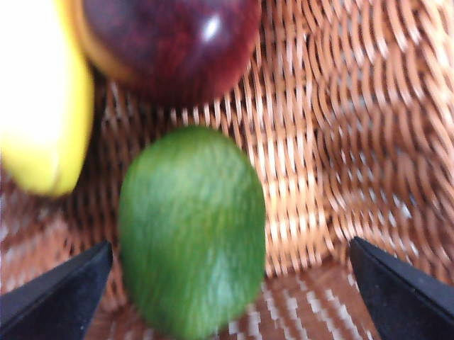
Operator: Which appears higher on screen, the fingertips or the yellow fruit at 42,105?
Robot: the yellow fruit at 42,105
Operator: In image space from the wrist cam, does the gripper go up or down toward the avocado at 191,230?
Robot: up
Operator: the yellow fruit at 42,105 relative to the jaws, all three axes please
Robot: left 2.7 inches, up 2.0 inches, forward 0.5 inches
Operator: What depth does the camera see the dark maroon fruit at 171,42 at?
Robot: 4.0 inches
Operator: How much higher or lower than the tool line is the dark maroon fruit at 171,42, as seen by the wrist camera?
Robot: up 2.9 inches
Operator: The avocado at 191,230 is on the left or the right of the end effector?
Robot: left
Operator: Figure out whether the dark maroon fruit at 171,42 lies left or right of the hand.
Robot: left
